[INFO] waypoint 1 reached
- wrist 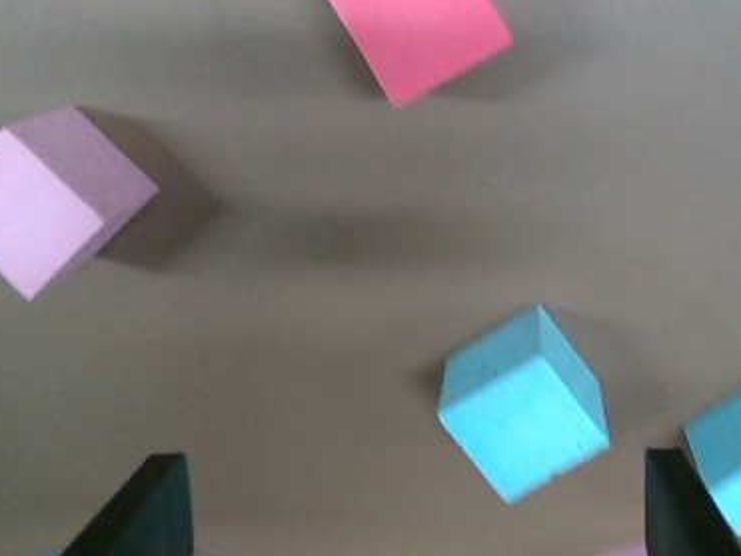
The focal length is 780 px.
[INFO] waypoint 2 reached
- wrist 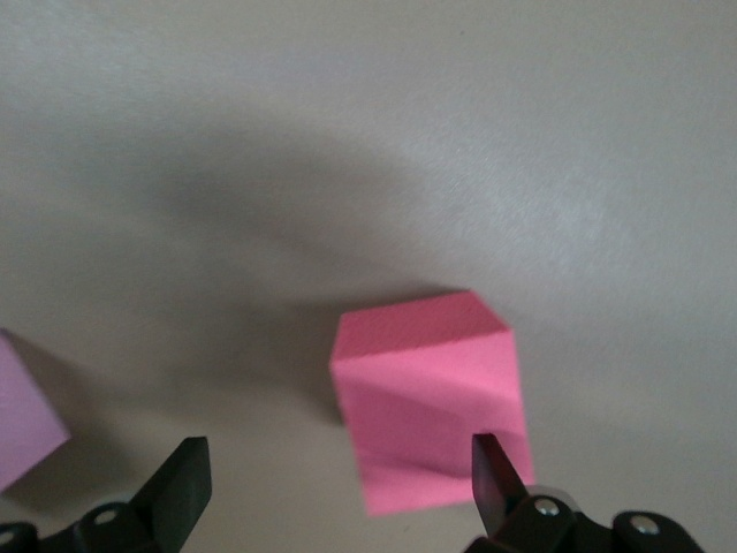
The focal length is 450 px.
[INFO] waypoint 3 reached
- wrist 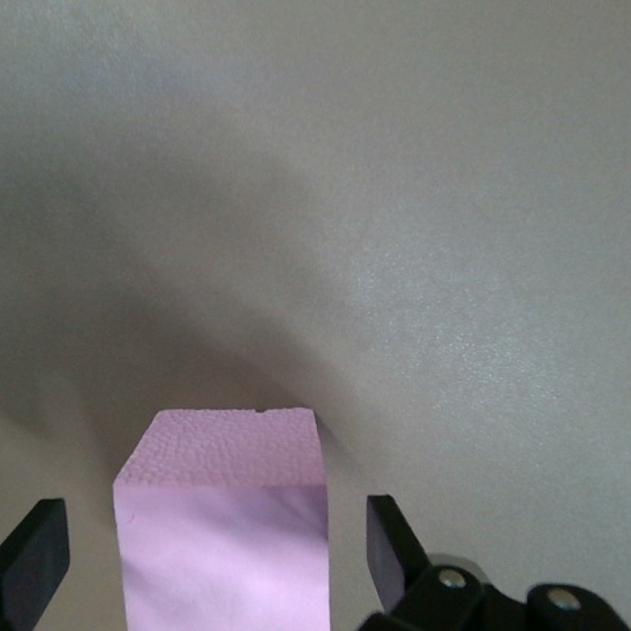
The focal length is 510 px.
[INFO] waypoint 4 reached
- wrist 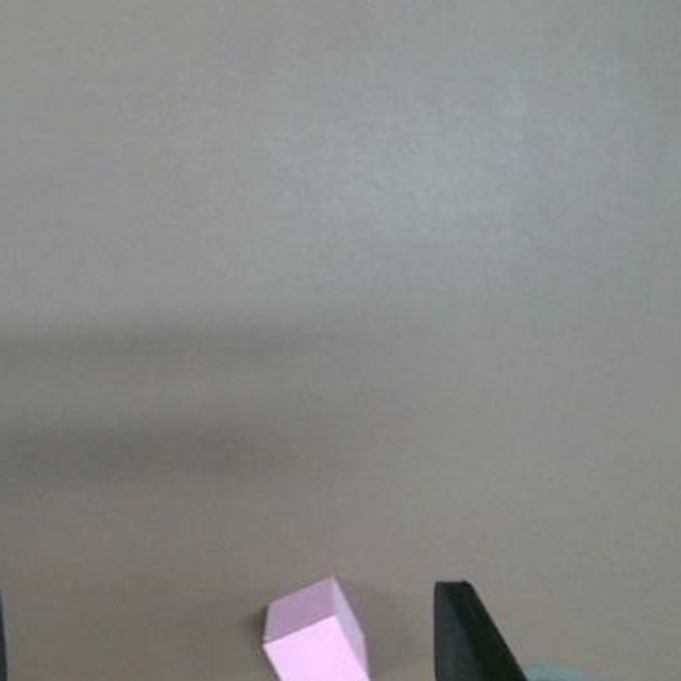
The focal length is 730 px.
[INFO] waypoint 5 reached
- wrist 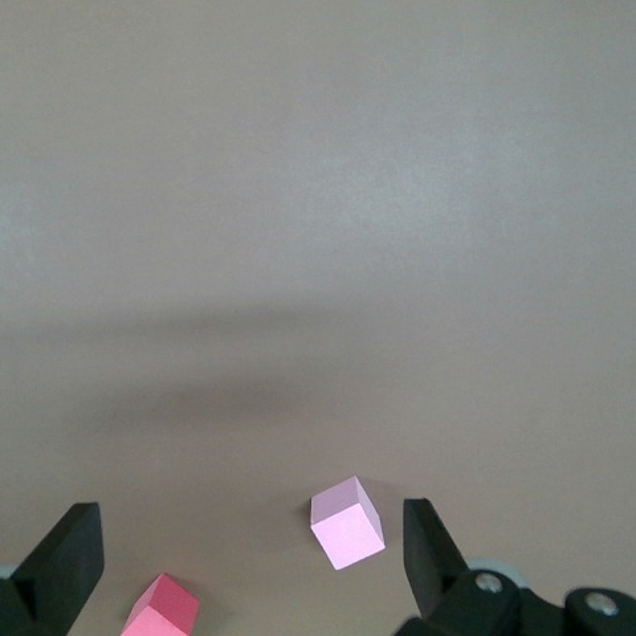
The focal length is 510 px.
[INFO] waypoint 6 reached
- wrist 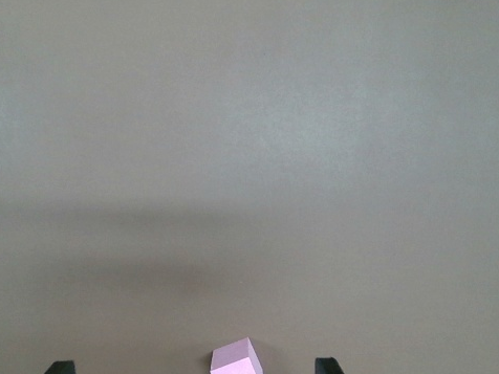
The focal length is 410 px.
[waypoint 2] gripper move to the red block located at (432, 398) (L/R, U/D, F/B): Right: 30 mm; up: 23 mm; back: 18 mm
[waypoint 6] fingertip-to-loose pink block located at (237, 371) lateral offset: Right: 34 mm
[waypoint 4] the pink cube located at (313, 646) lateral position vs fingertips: Right: 47 mm
